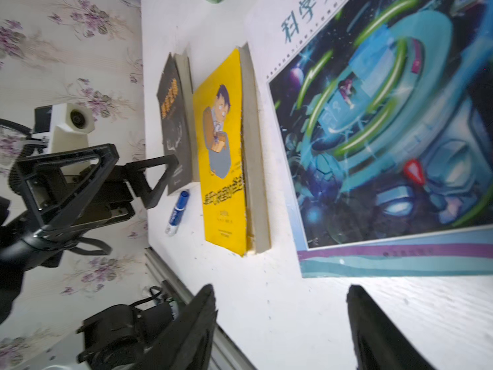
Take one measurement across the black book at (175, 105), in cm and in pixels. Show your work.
Physical size: about 21.2 cm
Endpoints: (170, 54), (185, 185)
Size in the image = sqrt((185 - 170)^2 + (185 - 54)^2) = 132 px
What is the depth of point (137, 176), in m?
0.31
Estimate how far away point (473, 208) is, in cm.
11.2
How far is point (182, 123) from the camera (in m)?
0.38
